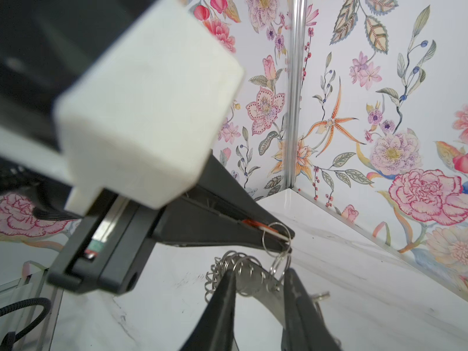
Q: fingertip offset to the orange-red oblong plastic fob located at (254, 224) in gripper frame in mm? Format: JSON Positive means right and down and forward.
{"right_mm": -1, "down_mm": -8, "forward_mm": 26}

